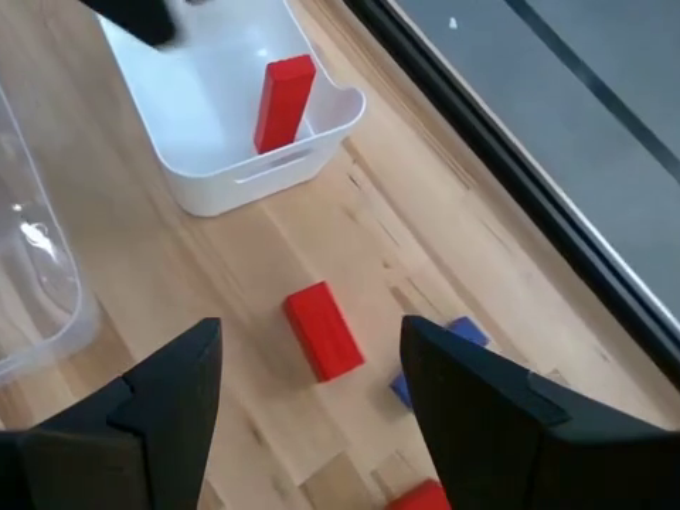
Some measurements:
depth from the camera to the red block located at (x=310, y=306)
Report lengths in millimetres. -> 304 millimetres
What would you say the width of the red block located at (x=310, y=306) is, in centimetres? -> 3.2 centimetres
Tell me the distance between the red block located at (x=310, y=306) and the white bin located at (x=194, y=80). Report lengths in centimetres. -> 21.6 centimetres
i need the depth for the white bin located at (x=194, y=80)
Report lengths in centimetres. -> 38.1 centimetres
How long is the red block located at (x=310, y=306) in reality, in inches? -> 2.3 inches
